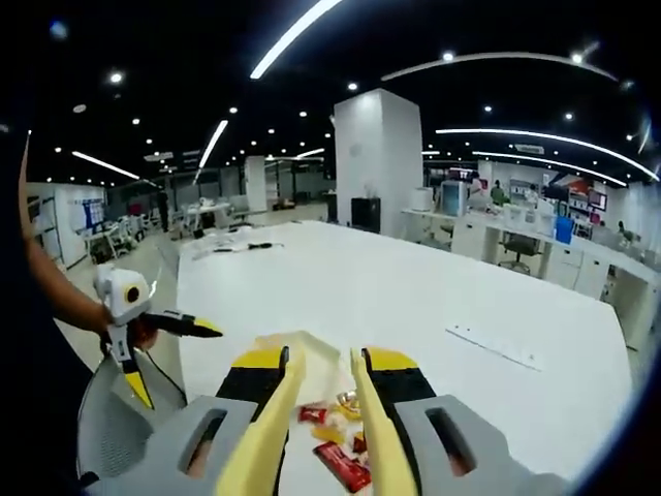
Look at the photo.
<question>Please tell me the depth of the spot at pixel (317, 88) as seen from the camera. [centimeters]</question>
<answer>271.4 centimeters.</answer>
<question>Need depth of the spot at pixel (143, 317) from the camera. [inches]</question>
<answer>9.3 inches.</answer>
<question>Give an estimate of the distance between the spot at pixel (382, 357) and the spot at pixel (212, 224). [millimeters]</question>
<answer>5534 millimeters.</answer>
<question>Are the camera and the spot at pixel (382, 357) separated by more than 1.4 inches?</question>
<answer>Yes.</answer>
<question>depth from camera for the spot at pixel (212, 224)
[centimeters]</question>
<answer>480.2 centimeters.</answer>
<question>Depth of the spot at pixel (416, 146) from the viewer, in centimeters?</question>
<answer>298.3 centimeters.</answer>
